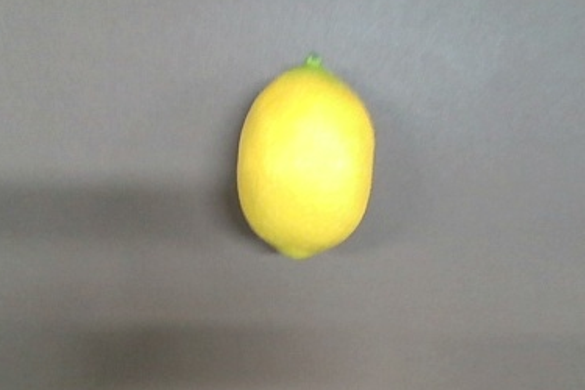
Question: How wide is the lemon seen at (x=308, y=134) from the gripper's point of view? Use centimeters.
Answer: 5.9cm.

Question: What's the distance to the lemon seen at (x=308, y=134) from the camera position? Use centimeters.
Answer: 25.2cm.

